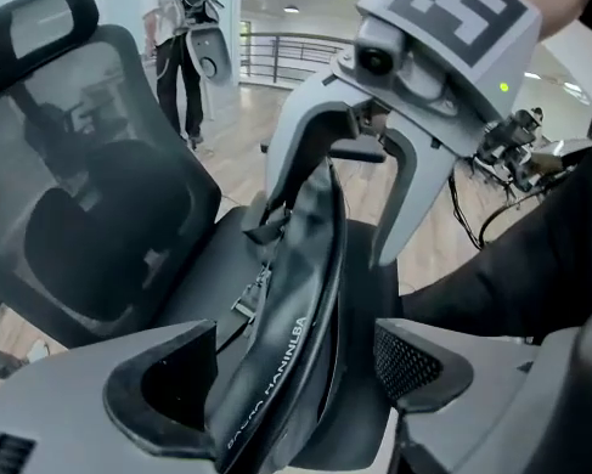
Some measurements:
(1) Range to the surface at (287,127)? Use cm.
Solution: about 13.1 centimetres
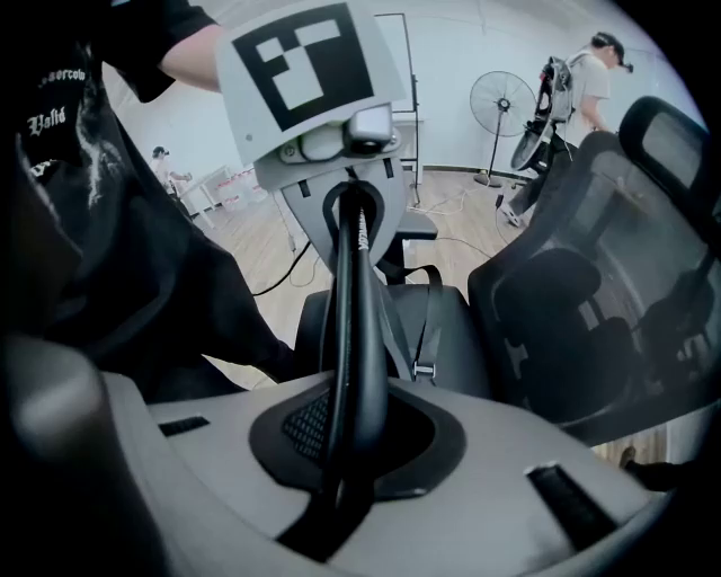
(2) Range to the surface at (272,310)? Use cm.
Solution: about 107.9 centimetres
